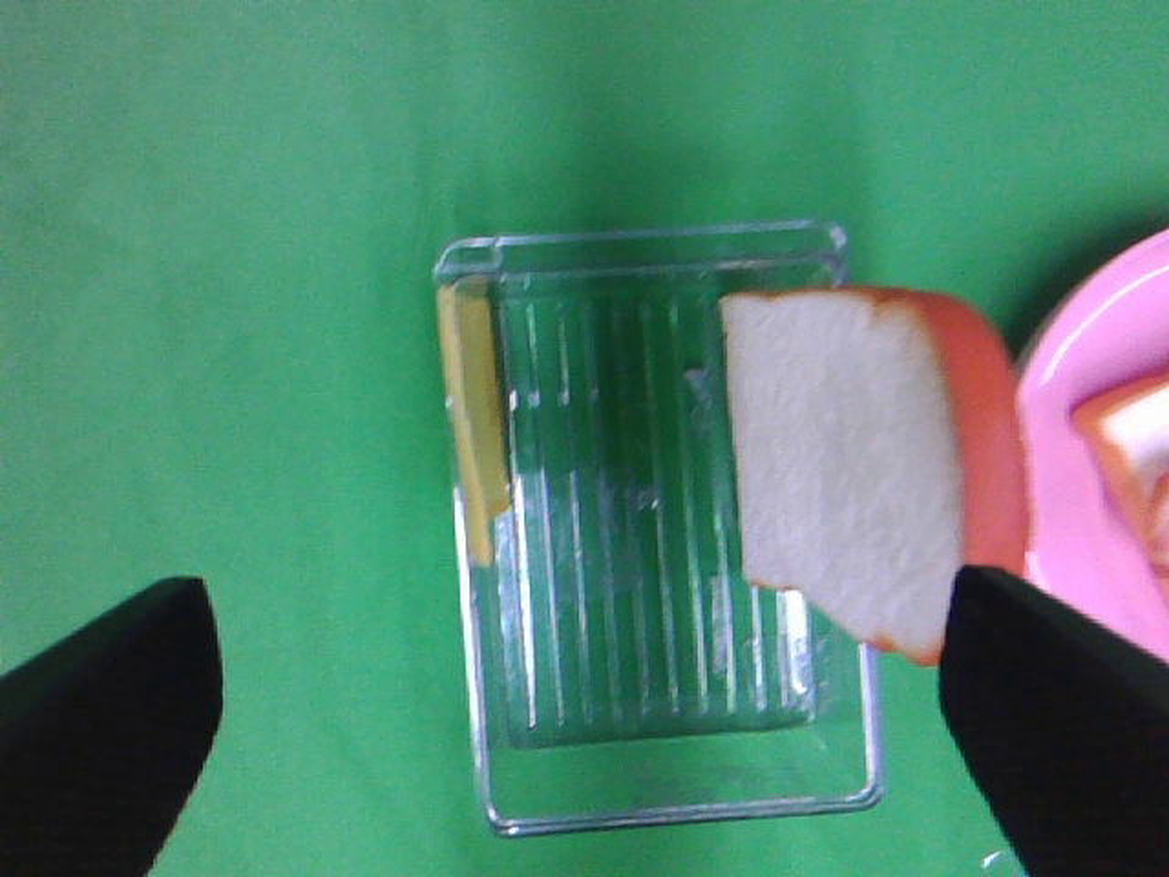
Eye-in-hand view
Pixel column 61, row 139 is 0.0 in above the tabletop.
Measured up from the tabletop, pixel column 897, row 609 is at 4.3 in.
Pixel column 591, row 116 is 0.0 in above the tabletop.
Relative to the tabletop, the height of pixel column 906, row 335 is 4.7 in.
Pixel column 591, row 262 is 1.7 in above the tabletop.
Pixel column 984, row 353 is 5.2 in above the tabletop.
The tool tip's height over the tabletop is 8.7 in.
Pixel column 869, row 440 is 3.9 in above the tabletop.
